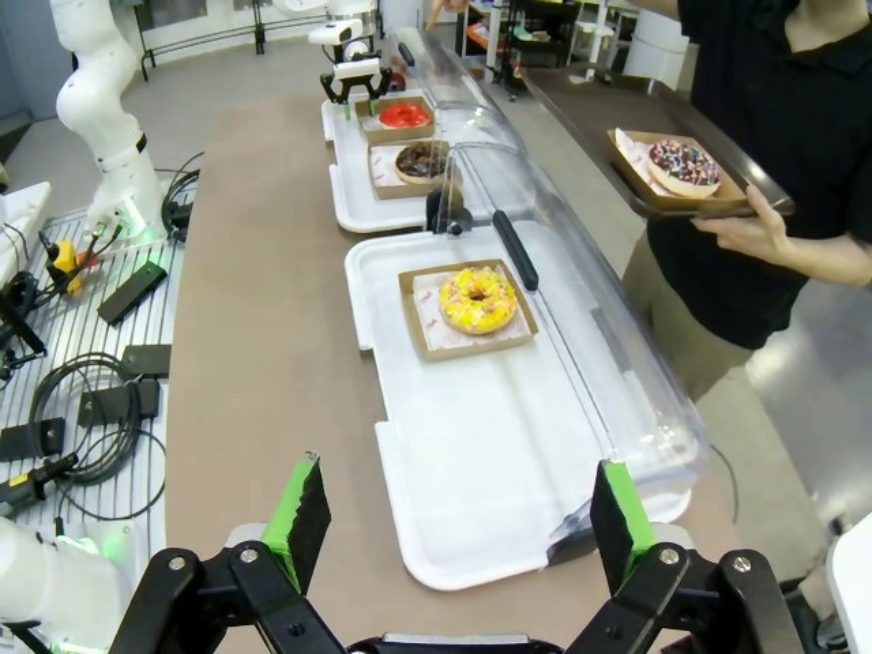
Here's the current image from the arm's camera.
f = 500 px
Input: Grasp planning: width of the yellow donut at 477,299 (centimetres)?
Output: Just about 9.3cm.
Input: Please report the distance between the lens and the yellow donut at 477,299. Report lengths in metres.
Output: Its depth is about 0.610m.
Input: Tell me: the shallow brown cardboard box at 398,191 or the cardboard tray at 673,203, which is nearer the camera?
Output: It's the cardboard tray.
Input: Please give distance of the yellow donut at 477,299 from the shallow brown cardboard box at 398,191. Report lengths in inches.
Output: Around 9.7in.
